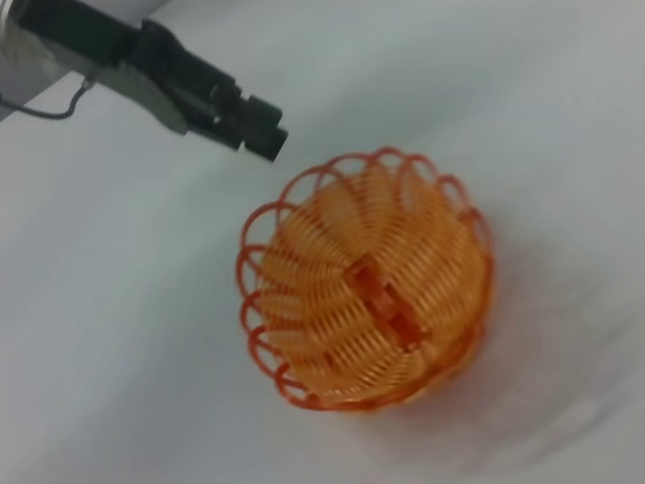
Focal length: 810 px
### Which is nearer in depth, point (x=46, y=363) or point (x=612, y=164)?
Point (x=612, y=164).

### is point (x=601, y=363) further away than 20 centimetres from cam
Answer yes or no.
Yes.

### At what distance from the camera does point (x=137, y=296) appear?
55.7 centimetres.

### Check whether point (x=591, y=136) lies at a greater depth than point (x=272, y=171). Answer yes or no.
No.

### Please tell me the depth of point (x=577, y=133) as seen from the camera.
48.5 centimetres.

